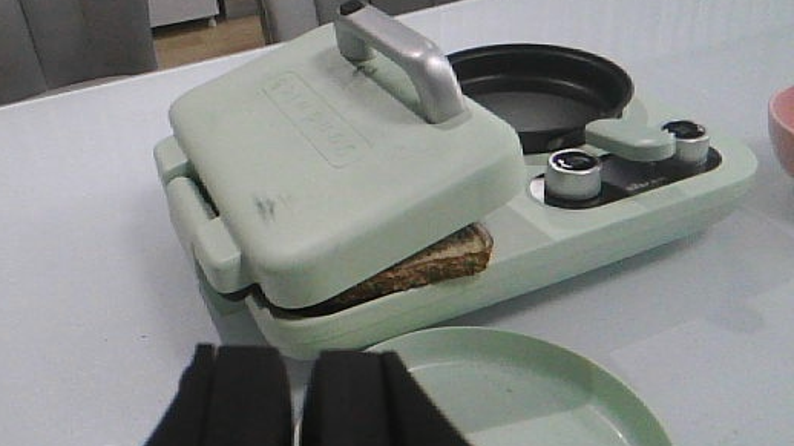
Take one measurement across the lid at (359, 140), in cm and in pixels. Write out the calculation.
True span ≈ 18.7 cm
Edges: (182, 235), (458, 89)
Apparent span = √((458 − 182)² + (235 − 89)²) = 312 px
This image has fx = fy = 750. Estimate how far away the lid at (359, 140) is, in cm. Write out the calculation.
Depth = focal length × true span / apparent span = 750 × 18.7 / 312 = 45.0 cm
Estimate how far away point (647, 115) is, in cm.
55.6
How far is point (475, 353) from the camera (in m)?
0.44
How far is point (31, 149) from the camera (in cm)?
76.1
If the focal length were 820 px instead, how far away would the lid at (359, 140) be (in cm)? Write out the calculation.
Depth = focal length × true span / apparent span = 820 × 18.7 / 312 = 49.1 cm
